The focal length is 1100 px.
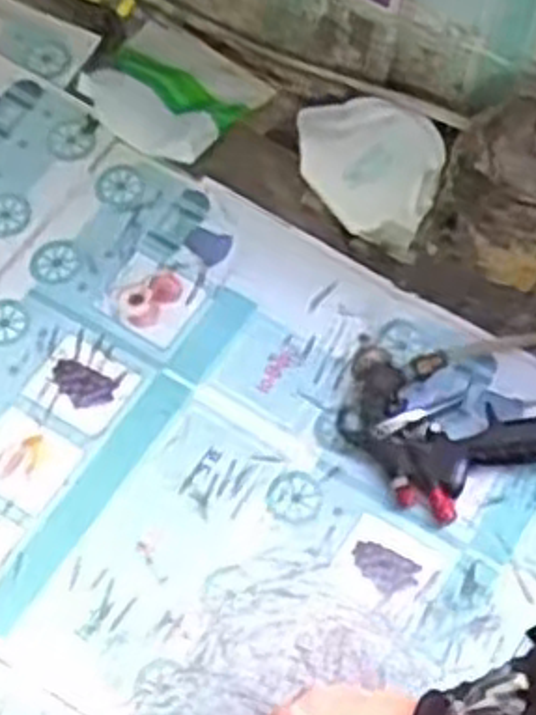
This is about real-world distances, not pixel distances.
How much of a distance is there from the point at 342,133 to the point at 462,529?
1.110 feet

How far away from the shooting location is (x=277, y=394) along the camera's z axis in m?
0.826

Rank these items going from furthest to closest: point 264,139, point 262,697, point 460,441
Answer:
point 264,139, point 460,441, point 262,697

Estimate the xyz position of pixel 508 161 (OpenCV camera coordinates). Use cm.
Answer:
(16.7, -13.3, 77.5)

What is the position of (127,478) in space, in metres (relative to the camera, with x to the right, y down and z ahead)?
(-0.100, 0.088, 0.794)

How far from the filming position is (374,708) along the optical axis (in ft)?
1.652

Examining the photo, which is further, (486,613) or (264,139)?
(264,139)

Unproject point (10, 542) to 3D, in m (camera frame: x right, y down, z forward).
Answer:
(-0.180, 0.130, 0.771)

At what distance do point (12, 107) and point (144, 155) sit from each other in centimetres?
12.7

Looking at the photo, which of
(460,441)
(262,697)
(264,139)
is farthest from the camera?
(264,139)

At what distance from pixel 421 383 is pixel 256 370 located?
0.407ft

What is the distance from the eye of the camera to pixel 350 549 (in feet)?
2.505

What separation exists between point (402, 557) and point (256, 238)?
0.282 m

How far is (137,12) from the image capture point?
3.293 ft

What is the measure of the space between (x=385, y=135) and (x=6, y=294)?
0.319m

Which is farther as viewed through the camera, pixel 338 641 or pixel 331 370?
pixel 331 370

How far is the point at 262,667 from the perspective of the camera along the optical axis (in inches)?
28.49

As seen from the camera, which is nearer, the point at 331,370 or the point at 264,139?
the point at 331,370

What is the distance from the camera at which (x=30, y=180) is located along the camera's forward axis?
920 millimetres

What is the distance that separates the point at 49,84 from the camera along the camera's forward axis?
0.965 meters

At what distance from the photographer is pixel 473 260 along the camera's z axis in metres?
0.855

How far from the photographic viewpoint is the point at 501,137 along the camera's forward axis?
2.590 feet

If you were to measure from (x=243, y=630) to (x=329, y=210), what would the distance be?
0.344m
